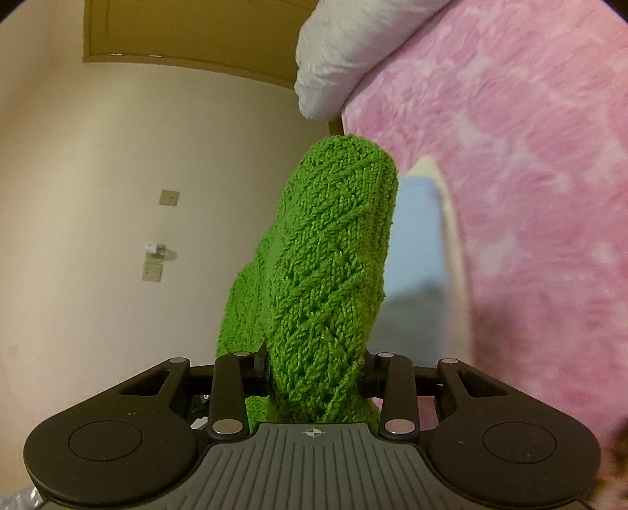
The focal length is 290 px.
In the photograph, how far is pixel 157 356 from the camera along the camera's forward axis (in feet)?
3.388

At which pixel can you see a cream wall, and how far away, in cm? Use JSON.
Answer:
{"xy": [98, 196], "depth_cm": 104.2}

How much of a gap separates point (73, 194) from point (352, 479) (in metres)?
1.520

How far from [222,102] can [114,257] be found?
3.549 feet

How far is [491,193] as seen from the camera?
30.7 centimetres

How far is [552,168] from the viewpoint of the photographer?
0.229m

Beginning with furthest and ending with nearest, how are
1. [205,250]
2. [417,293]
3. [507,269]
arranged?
1. [205,250]
2. [417,293]
3. [507,269]

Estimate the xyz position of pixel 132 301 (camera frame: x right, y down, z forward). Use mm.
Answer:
(-748, 112, 1035)

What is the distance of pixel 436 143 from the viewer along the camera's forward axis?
39.5 cm

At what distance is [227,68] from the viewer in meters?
1.512

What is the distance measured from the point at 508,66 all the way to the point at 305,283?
431 mm

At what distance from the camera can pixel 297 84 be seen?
2.373ft

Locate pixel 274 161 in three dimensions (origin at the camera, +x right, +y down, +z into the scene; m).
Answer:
(-0.218, -0.611, 1.499)

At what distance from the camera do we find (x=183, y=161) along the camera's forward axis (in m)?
1.269

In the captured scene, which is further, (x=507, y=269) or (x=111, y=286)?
(x=111, y=286)

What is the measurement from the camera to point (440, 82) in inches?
15.05

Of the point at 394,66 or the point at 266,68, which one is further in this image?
the point at 266,68

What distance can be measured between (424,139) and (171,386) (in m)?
0.481
